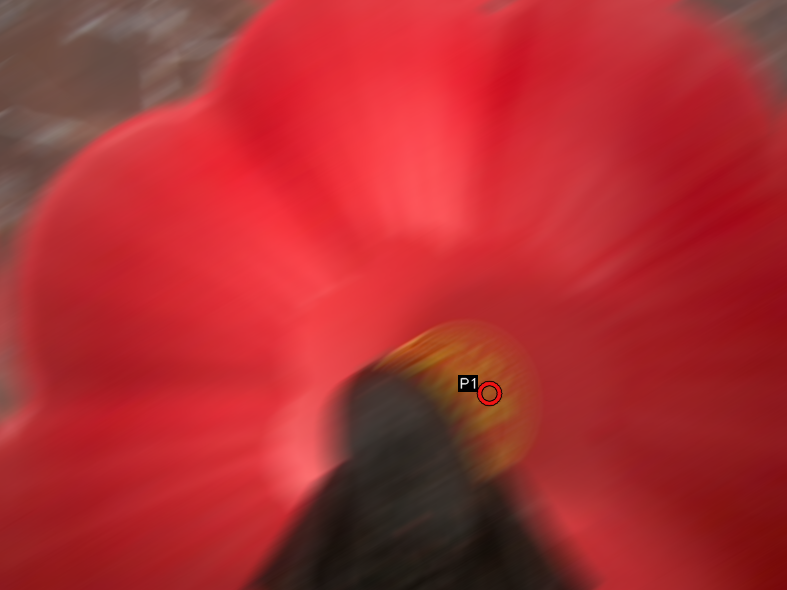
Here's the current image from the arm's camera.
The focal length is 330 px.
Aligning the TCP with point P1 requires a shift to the right.
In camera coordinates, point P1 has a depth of 13.1 cm.
